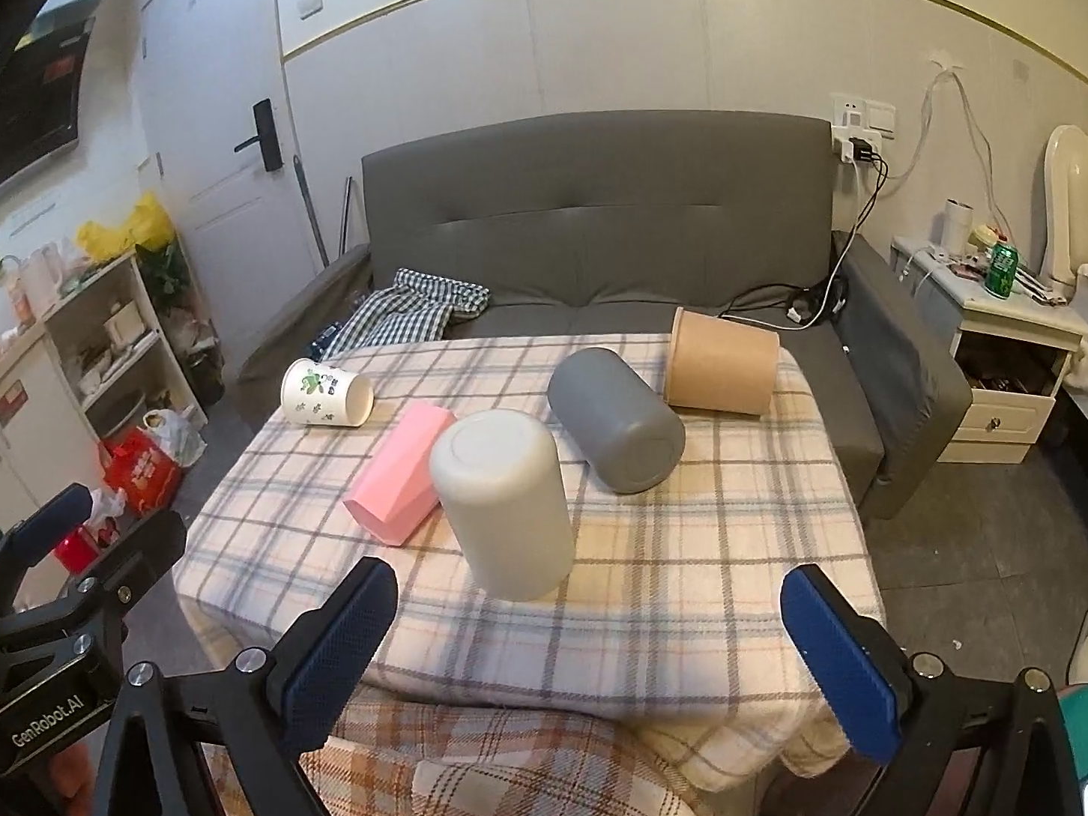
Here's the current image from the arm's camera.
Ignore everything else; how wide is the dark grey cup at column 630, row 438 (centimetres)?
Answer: Maybe 6.5 centimetres.
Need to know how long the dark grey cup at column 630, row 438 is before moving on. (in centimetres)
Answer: It's about 11.8 centimetres long.
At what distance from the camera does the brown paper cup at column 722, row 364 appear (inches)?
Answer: Estimated at 13.7 inches.
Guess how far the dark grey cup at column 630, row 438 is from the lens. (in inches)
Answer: I'd estimate 11.7 inches.
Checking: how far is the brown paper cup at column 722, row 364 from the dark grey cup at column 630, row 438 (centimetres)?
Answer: I get 11.0 centimetres.
